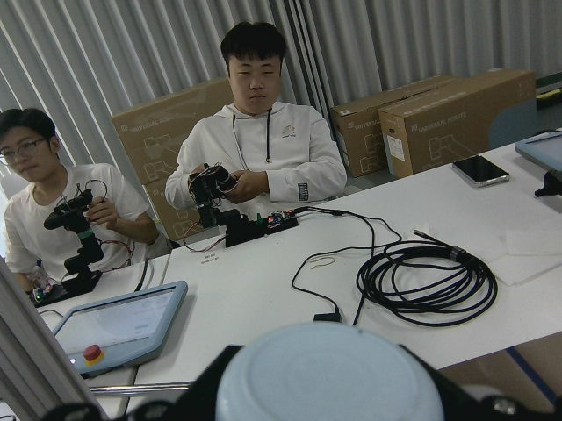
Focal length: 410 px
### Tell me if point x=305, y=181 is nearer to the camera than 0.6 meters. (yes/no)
No.

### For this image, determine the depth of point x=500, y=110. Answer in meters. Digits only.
2.59

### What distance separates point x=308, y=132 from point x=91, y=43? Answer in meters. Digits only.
2.25

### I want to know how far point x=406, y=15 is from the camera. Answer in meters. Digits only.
3.08

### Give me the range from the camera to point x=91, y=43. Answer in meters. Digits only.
2.86

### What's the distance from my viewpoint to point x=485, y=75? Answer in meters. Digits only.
2.79

